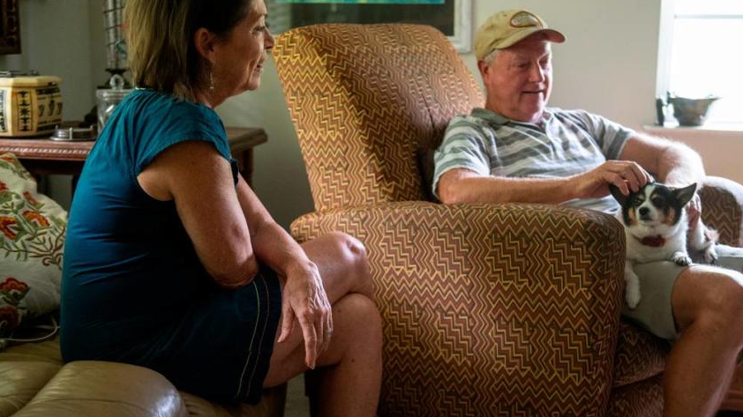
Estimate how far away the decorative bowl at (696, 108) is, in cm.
292.2
